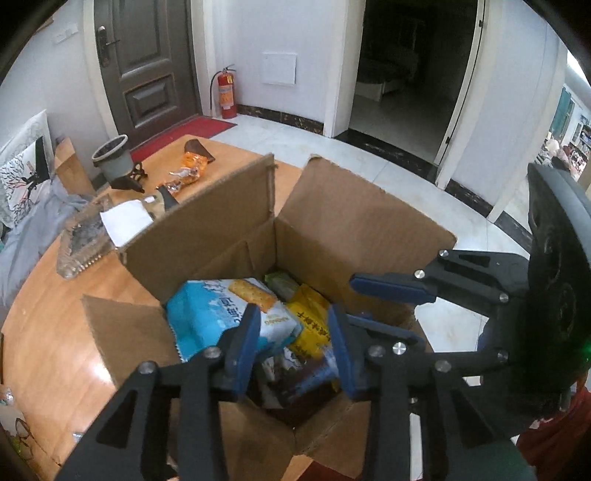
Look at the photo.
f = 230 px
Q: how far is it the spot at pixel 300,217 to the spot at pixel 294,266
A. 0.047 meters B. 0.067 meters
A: B
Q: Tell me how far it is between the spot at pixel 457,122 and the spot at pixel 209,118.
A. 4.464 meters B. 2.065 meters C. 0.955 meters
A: B
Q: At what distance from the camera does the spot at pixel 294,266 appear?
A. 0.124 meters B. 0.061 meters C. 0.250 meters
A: C
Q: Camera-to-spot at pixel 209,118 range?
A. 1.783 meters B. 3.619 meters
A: A
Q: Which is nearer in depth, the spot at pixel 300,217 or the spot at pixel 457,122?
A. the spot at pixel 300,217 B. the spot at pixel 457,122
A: A
